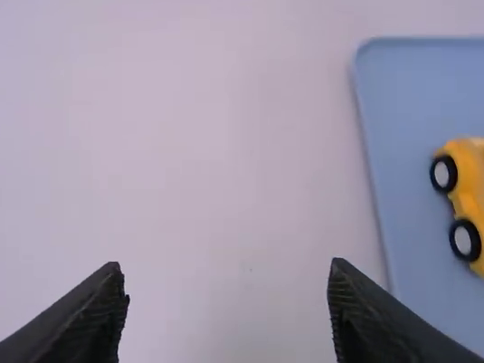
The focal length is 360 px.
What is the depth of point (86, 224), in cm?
26.3
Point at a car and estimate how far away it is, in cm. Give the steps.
Position in the image: (471, 168)
Edge pixels: (471, 138), (471, 269)
Size in the image = 269 - 138 = 131 px
Actual size ≈ 8.9 cm
Depth = focal length * actual size / size in the image = 360 * 8.9 / 131 = 24.5 cm
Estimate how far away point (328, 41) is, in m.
0.339
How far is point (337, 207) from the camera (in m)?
0.265
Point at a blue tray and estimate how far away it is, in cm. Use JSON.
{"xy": [427, 91], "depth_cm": 30.8}
